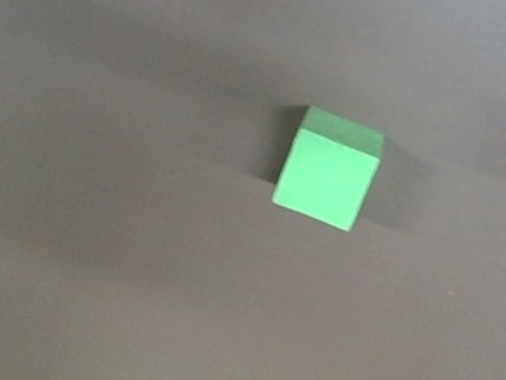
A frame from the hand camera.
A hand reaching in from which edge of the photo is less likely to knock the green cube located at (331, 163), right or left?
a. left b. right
a
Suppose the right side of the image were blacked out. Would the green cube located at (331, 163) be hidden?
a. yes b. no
a
